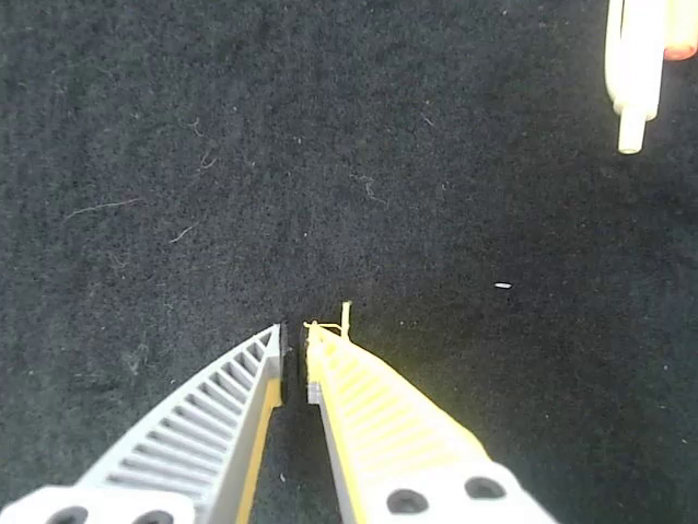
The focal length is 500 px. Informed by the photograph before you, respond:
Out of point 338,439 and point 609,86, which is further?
point 609,86

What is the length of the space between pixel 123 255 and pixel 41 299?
25 mm

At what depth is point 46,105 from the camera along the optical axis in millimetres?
138

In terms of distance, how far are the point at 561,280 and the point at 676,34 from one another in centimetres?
6.9

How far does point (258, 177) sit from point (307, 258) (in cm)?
2.6

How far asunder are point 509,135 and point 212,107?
0.083 m

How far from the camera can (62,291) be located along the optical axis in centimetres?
13.4

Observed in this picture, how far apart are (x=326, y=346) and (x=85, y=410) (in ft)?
0.227

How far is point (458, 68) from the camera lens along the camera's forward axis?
13.9 cm

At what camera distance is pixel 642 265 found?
136 millimetres

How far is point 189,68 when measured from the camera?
139mm

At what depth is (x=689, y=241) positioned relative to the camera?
137mm

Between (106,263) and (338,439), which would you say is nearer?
(338,439)

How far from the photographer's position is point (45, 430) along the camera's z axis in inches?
5.17

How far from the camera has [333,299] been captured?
0.442ft

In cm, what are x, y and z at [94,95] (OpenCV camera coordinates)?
(-7.2, -4.7, 13.8)

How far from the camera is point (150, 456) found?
84 mm

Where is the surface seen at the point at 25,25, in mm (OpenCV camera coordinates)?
(-93, -68, 140)

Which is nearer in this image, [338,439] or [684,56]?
[338,439]

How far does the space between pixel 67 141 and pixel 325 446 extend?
11.0 cm

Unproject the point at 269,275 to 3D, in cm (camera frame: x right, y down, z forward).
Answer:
(-2.2, 0.4, 13.5)
